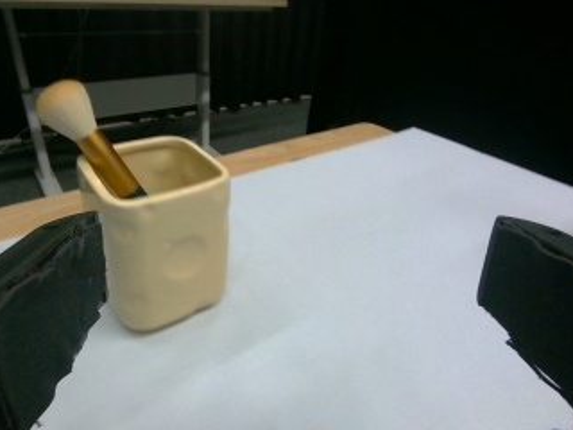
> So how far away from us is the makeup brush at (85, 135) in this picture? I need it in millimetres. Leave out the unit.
227
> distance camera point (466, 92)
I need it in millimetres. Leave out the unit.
1219
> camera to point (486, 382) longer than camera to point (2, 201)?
No.
